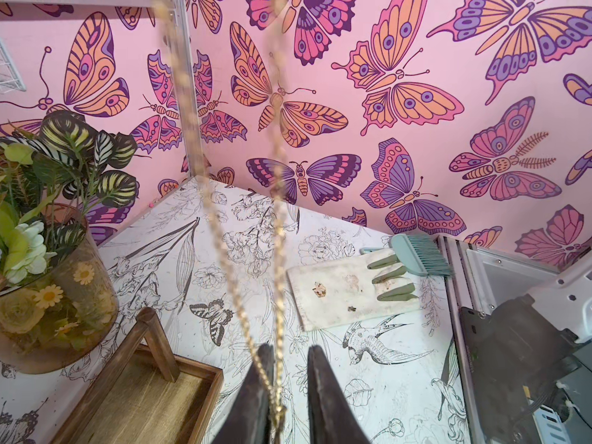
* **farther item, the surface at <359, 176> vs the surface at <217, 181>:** surface at <217, 181>
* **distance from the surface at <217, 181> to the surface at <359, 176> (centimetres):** 41.8
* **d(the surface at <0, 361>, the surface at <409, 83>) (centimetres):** 80.2
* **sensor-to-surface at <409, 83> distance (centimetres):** 49.8
